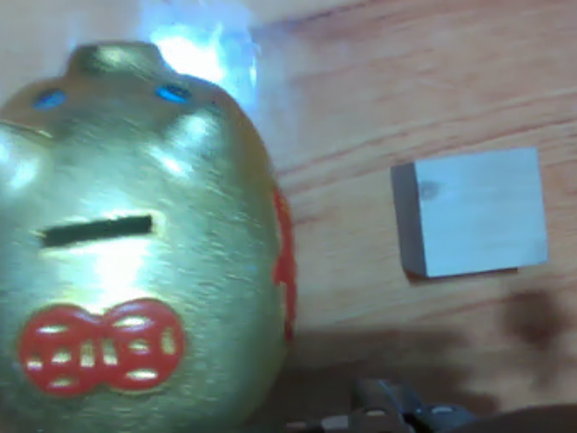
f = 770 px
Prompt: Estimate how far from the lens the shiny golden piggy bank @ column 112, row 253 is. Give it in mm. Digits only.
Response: 235

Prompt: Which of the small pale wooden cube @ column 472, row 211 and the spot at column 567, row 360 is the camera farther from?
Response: spot at column 567, row 360

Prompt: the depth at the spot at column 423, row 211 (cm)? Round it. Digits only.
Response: 32

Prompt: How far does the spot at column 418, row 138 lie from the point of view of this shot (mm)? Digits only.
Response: 366

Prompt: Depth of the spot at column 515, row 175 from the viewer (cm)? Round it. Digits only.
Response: 32

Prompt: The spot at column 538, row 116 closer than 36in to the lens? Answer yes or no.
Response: yes

